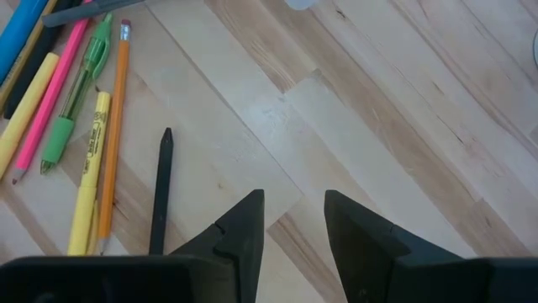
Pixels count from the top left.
Relative to the gripper in the camera image, which side does the black pencil at <166, 142> leave unoccupied, right or left?
=> right
To tow the yellow highlighter at <79, 240> farther from the black pencil at <166, 142>, which way should the robot drag it, left or right?
=> left
Camera's-eye view: which sideways move, right or left, would carry the gripper clear of the yellow highlighter at <79, 240>?
=> right
